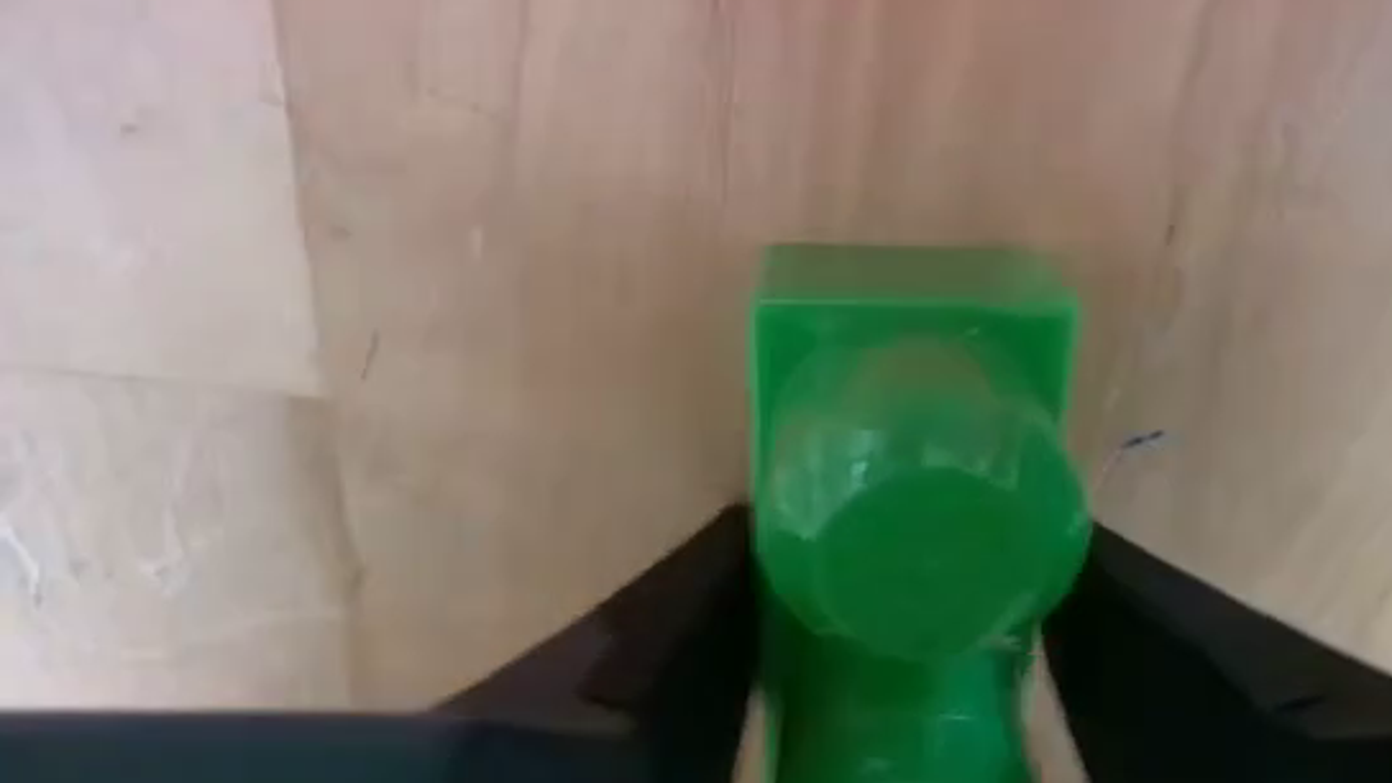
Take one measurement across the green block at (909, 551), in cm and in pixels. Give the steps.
Real size ≈ 3.0 cm
Opposite edges: (756, 554), (1086, 549)
Size in pixels = √((1086 - 756)² + (554 - 549)²) = 330 px
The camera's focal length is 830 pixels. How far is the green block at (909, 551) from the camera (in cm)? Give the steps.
Depth = focal length × real size / size in pixels = 830 × 3.0 / 330 = 7.5 cm
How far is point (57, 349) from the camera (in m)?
0.100
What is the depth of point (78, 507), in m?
0.109
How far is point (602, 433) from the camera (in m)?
0.104
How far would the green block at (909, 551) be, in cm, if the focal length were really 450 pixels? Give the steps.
Depth = focal length × real size / size in pixels = 450 × 3.0 / 330 = 4.1 cm
